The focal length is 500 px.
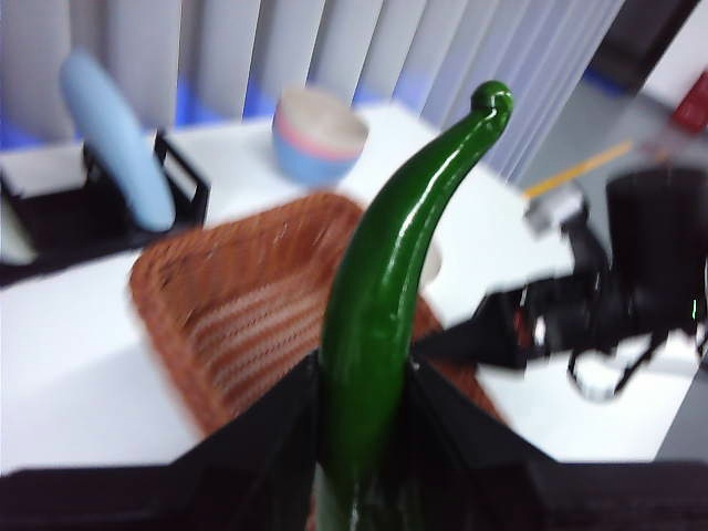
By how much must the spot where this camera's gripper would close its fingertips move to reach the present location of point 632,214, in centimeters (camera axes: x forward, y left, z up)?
(17.5, -16.4, 5.9)

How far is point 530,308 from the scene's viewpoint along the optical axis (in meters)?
0.334

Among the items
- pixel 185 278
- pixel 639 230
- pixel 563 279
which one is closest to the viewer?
pixel 639 230

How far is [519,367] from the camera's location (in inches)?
12.75

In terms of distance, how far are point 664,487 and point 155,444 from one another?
46.9cm

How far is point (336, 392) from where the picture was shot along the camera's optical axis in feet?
0.353

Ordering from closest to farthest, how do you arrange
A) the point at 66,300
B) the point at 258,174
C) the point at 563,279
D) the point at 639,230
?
1. the point at 639,230
2. the point at 563,279
3. the point at 66,300
4. the point at 258,174

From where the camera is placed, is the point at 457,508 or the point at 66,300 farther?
the point at 66,300

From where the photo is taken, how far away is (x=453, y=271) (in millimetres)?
782

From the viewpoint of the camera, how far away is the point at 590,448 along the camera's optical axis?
0.611m

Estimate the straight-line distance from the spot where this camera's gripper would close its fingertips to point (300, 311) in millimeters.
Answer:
388

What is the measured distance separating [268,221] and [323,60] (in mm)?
630

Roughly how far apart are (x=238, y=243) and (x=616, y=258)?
29.8cm

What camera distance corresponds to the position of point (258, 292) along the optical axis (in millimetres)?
503

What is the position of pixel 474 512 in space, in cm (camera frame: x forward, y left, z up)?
(7.5, -1.7, -3.7)

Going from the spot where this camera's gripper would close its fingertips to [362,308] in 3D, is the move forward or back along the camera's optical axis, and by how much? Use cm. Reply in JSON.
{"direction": "back", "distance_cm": 2.7}

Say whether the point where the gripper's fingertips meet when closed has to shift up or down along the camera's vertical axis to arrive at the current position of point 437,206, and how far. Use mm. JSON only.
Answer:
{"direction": "up", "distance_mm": 40}

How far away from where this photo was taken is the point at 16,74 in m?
0.610

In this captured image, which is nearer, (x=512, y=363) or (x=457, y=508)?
(x=457, y=508)

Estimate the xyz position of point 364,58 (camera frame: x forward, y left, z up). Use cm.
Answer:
(101.5, -0.5, 42.0)

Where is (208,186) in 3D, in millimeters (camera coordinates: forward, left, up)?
(610, 186, 97)

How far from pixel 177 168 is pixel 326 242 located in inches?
11.58

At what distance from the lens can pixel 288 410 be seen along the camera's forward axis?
9.6cm

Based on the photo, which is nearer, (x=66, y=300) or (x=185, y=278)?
(x=185, y=278)

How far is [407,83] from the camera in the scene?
1.162m

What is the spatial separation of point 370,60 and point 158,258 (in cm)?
80.3

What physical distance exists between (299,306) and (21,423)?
258 millimetres
